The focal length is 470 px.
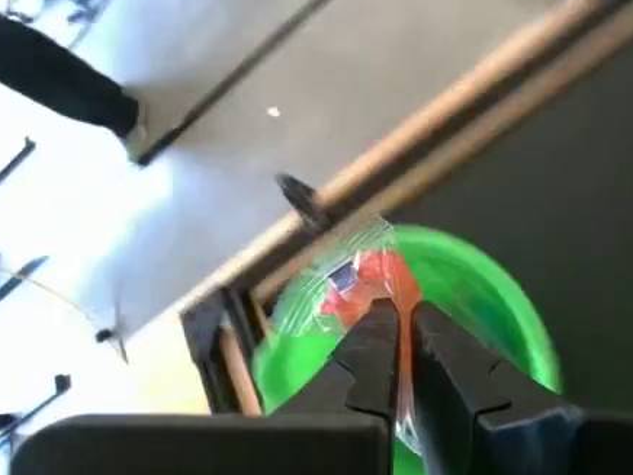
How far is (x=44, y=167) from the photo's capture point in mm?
2669

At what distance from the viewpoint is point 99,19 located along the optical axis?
2.747m

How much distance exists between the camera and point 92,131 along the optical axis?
249.3 centimetres

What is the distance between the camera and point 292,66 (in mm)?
1814

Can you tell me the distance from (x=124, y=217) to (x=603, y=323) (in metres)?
2.129

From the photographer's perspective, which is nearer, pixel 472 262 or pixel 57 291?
pixel 472 262

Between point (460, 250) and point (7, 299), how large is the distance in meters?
2.846

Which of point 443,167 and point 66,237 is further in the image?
point 66,237

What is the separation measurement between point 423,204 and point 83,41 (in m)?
2.951

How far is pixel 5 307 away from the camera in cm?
254.3

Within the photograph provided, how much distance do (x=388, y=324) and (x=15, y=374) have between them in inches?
107.76

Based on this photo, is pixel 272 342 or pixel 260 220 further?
pixel 260 220

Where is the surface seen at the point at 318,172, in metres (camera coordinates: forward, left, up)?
(1.610, -0.012, 0.222)

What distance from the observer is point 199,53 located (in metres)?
2.156

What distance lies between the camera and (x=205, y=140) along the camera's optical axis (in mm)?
1982

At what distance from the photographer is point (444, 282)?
27.7cm

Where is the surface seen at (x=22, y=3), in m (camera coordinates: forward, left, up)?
(3.157, 1.850, 1.481)

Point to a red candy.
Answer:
[362,291]
